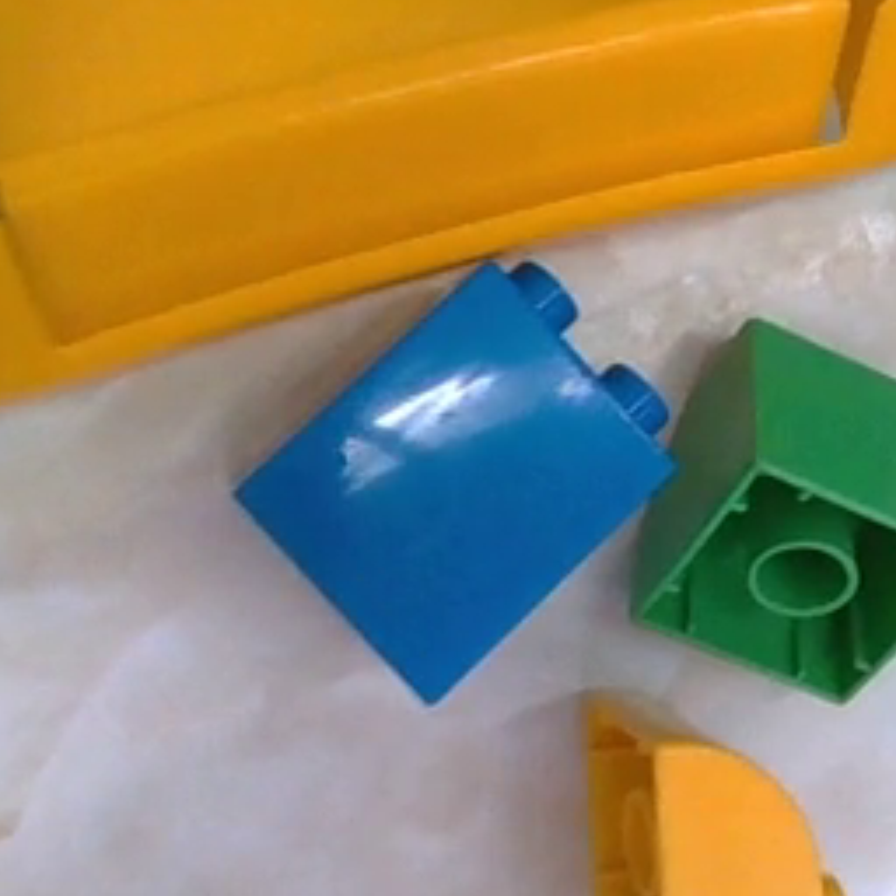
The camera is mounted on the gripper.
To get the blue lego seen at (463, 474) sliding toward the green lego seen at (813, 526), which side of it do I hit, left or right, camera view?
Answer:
Left.
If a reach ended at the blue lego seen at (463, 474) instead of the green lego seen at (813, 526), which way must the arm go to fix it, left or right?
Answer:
Right.
